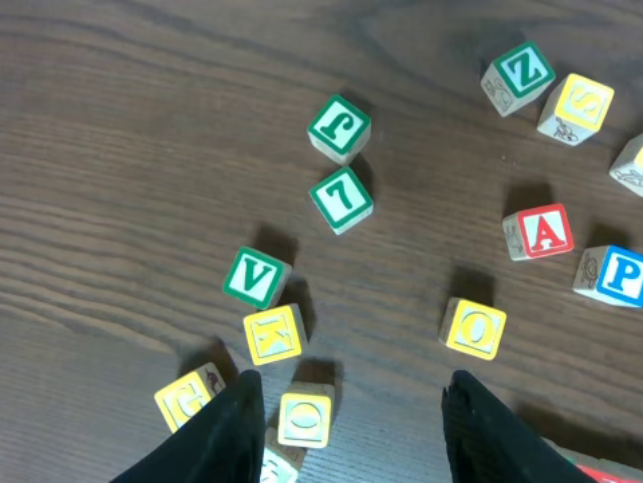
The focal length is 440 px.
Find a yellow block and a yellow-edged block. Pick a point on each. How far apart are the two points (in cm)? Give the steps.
Yellow block: at (586, 95), depth: about 26.9 cm
Yellow-edged block: at (276, 340), depth: about 26.0 cm
Difference across the image: about 24.2 cm
Depth difference = 26.9 - 26.0 = 0.9 cm
Straight-line distance = sqrt(difference across the image^2 + depth difference^2) = sqrt(24.2^2 + 0.9^2) = 24.2 cm
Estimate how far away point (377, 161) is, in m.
0.30
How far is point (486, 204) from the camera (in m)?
0.29
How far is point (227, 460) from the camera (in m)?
0.07
